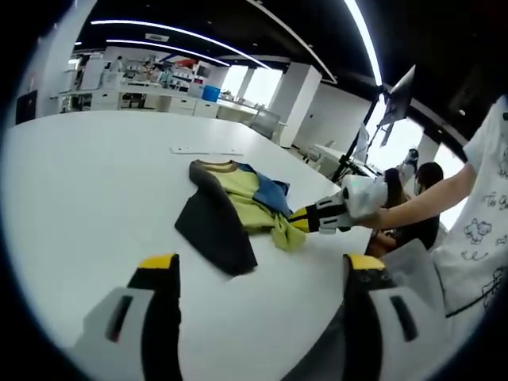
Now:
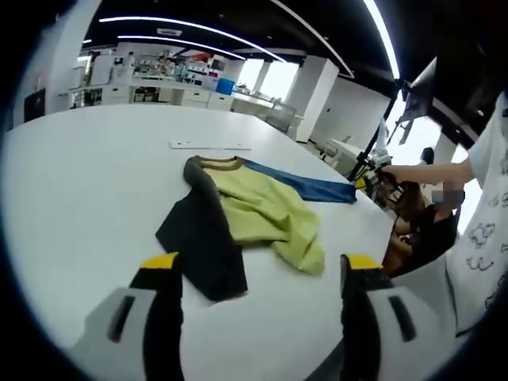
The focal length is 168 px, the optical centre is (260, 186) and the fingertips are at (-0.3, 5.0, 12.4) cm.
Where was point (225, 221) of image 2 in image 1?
[234, 212]
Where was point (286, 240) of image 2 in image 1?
[282, 226]
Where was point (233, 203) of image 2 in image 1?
[235, 198]
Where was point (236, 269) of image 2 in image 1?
[247, 250]
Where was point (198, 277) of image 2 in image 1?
[216, 258]
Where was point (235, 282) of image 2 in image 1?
[246, 261]
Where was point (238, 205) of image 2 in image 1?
[239, 199]
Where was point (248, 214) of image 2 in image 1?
[248, 207]
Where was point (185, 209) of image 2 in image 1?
[197, 203]
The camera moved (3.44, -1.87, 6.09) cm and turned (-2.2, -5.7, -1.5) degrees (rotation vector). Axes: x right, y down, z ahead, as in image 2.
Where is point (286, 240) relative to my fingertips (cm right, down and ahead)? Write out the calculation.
Match in image 1: (282, 226)
Lens distortion: small
Without the rotation = (282, 226) rotated by (2.2, 5.7, 1.5) degrees = (298, 221)
Disparity in y = 221 - 240 = -19 px
Pixels from centre = 221 - 186 = 35 px
Depth = (focal length * move down - pixels from centre * move ahead) / disparity = (168 * (-1.87) - 35 * 6.09) / (-19) = (-314.16 - 213.15) / (-19) = -527.31 / (-19) = 27.8 cm
Right of the camera: about 4.5 cm
Down from the camera: about 9.3 cm
From the fingertips = (right, down, depth) - fingertips = (4.5, 9.3, 27.8) - (-0.3, 5.0, 12.4) = (4.8, 4.3, 15.4) cm
Between the fingers? no
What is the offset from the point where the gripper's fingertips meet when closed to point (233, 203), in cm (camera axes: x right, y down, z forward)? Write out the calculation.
Match in image 1: (235, 198)
Lens distortion: small
Without the rotation = (235, 198) rotated by (2.2, 5.7, 1.5) degrees = (252, 191)
Disparity in x = 252 - 233 = 19 px
Pixels from centre = 252 - 260 = -8 px
Depth = (focal length * move right - pixels from centre * move ahead) / disparity = (168 * 3.44 - (-8) * 6.09) / 19 = (577.92 - (-48.72)) / 19 = 626.64 / 19 = 33.0 cm
Right of the camera: about -5.3 cm
Down from the camera: about 3.5 cm
From the fingertips = (right, down, depth) - fingertips = (-5.3, 3.5, 33.0) - (-0.3, 5.0, 12.4) = (-5.0, -1.5, 20.6) cm
Between the fingers? no
